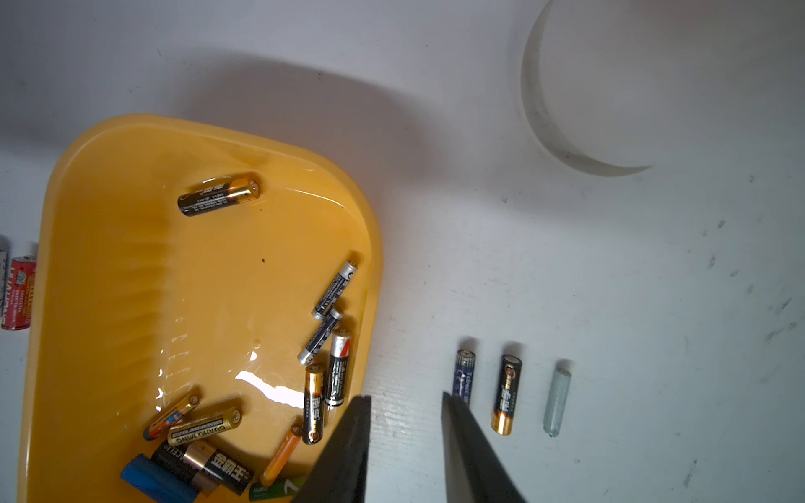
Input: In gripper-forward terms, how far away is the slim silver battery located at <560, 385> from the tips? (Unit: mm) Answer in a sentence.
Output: Only counting the approach direction, the slim silver battery located at <560, 385> is forward of the fingertip plane by 77 mm.
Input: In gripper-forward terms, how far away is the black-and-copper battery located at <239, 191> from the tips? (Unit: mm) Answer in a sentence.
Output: Only counting the approach direction, the black-and-copper battery located at <239, 191> is forward of the fingertip plane by 115 mm.
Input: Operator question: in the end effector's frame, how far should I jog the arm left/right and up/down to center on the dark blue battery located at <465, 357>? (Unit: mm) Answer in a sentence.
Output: The sideways and vertical offset from the gripper's axis to the dark blue battery located at <465, 357> is 43 mm to the right and 60 mm down.
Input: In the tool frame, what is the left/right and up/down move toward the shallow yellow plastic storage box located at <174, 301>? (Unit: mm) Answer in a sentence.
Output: To center the shallow yellow plastic storage box located at <174, 301> on the tool axis, the gripper moves 162 mm to the left and 32 mm down.
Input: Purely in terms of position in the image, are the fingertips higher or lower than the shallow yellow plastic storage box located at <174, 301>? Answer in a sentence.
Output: In the image, the fingertips appear lower than the shallow yellow plastic storage box located at <174, 301>.
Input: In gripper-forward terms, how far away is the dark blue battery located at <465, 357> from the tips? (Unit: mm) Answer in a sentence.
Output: Only counting the approach direction, the dark blue battery located at <465, 357> is forward of the fingertip plane by 81 mm.
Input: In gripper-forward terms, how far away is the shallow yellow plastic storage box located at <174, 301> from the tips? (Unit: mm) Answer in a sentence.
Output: Only counting the approach direction, the shallow yellow plastic storage box located at <174, 301> is forward of the fingertip plane by 99 mm.
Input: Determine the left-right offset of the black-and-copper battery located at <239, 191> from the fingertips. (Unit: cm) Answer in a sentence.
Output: The sideways correction needed to align the end effector with the black-and-copper battery located at <239, 191> is 10.6 cm to the left.
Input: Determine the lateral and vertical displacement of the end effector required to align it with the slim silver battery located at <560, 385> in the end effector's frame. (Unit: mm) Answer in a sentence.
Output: The in-plane displacement from the gripper axis to the slim silver battery located at <560, 385> amounts to 111 mm to the right and 81 mm down.
